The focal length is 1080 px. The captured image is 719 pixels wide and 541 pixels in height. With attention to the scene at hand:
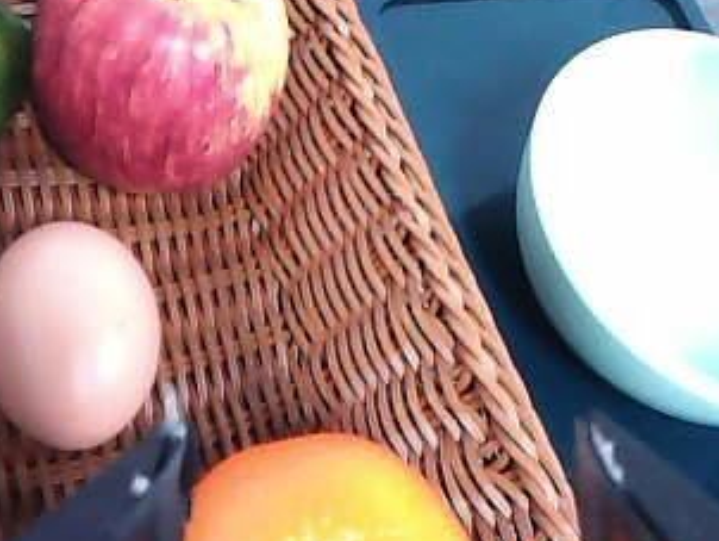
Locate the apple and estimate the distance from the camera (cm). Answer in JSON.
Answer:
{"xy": [163, 51], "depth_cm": 27.8}

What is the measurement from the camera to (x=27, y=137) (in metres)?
0.33

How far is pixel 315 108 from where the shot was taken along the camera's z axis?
327mm

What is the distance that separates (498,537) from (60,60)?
0.17 m

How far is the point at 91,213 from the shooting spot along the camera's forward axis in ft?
1.07

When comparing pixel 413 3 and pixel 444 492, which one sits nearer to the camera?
pixel 444 492

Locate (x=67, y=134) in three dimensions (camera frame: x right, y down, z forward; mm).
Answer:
(-81, -38, 302)

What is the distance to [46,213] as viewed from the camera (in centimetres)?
32.2

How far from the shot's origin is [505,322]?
0.37m

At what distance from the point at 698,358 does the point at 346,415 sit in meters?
0.13

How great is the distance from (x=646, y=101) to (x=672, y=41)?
0.077ft

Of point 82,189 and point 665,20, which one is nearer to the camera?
point 82,189

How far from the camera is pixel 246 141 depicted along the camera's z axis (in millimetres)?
310

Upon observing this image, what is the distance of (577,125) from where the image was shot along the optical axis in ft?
1.19

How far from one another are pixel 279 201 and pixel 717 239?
0.17 metres

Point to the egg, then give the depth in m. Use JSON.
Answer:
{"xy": [70, 334], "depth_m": 0.266}

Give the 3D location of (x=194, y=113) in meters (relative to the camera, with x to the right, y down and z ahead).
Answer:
(-0.044, -0.042, 0.289)

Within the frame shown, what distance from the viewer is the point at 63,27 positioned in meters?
0.28

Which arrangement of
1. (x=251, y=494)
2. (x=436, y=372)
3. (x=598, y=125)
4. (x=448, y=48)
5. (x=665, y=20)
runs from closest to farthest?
(x=251, y=494)
(x=436, y=372)
(x=598, y=125)
(x=448, y=48)
(x=665, y=20)
